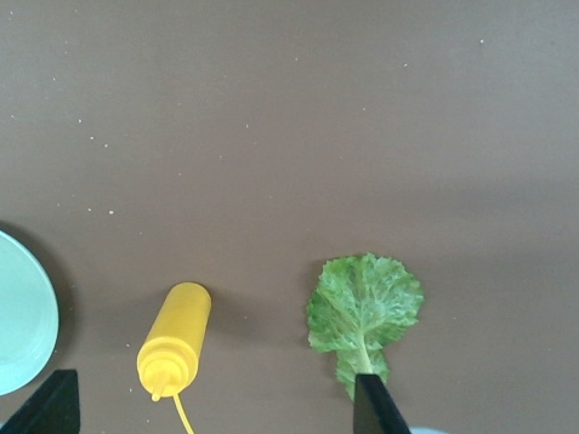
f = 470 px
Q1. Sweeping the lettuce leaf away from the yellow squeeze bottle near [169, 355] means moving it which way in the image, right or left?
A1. right

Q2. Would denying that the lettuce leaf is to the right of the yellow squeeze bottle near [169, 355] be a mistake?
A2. yes

